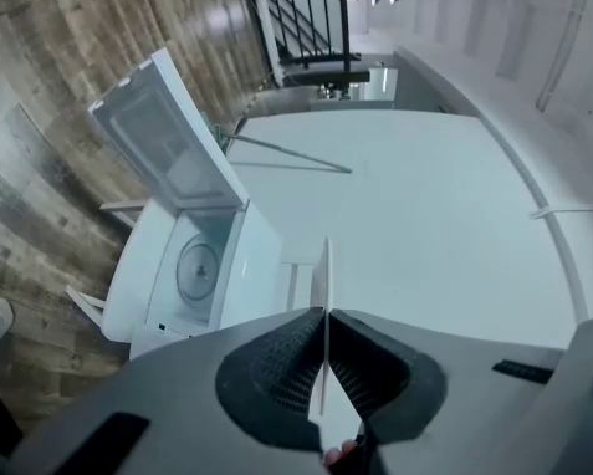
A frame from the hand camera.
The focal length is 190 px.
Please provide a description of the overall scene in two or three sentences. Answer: The photograph is a wide-angle, sideways view of an indoor space with wood-look flooring and a large, smooth white surface. A white appliance stands with its door open, revealing a round turntable inside. In the foreground, dark gripper jaws hold a thin, pale object.
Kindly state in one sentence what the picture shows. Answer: The picture shows a gripper holding a thin, pale object near an open white microwave in a room with a wood-look floor.
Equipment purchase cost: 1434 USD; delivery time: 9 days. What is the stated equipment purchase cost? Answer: 1434 USD
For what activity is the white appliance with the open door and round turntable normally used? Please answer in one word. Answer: Heating
Of the microwave at (192, 262) and pixel (238, 142), which sits deeper in the scene? Answer: pixel (238, 142)
I'm trying to figure out if pixel (281, 163) or pixel (180, 282) is closer to the camera. Which? Answer: pixel (180, 282)
